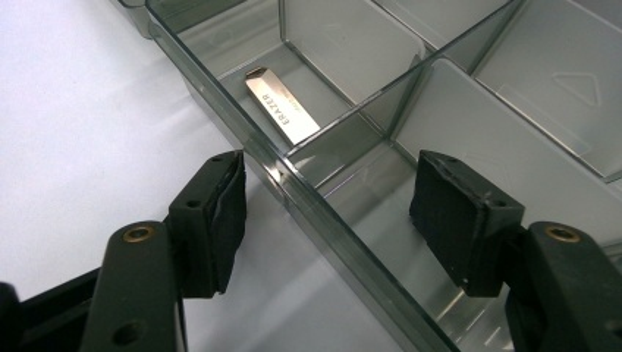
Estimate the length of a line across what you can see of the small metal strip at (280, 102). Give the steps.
Actual size ~ 1.2 cm
Edges: (268, 113), (292, 93)
Size in the image = sqrt((292 - 268)**2 + (113 - 93)**2) = 31 px
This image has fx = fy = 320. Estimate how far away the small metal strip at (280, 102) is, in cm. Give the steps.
Depth = focal length * actual size / size in the image = 320 * 1.2 / 31 = 12.4 cm
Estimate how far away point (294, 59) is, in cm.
13.5
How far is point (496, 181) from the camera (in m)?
0.09
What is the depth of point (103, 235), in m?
0.10
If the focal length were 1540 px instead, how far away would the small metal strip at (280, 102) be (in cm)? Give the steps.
Depth = focal length * actual size / size in the image = 1540 * 1.2 / 31 = 59.6 cm
